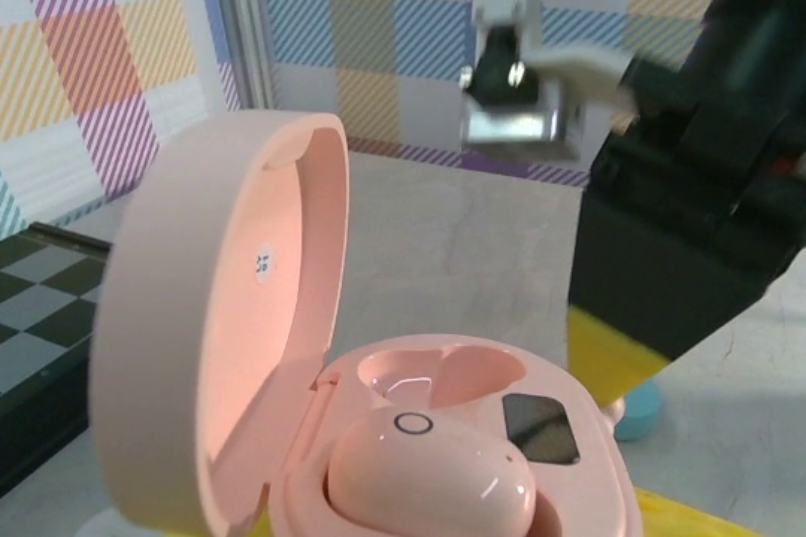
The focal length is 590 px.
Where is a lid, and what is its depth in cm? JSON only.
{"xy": [184, 354], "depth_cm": 4.2}
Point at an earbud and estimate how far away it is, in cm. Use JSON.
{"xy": [442, 484], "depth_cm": 5.4}
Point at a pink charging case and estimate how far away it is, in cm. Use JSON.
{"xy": [181, 406], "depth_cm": 4.4}
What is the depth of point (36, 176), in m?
0.551
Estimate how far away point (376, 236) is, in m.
0.540
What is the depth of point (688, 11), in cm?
57.4
